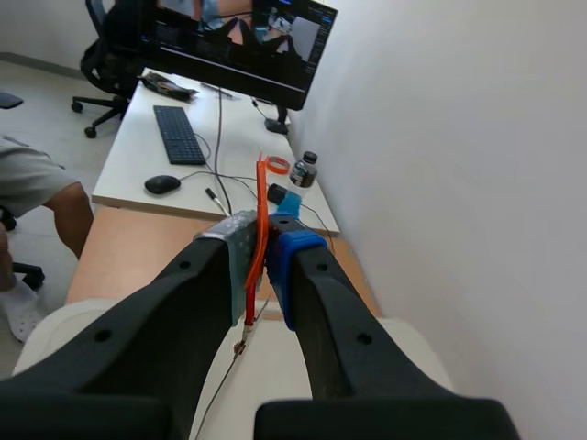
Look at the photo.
Q1. Find the distance between point <171, 331> and the camera. (in metres)
A1. 0.08 metres.

Q2. Which has the larger distance to the camera, point <547, 52> or point <42, 144>?
A2. Point <42, 144>.

Q3. What distance separates point <317, 130> from point <65, 27>, in metres?
A3. 2.27 metres.

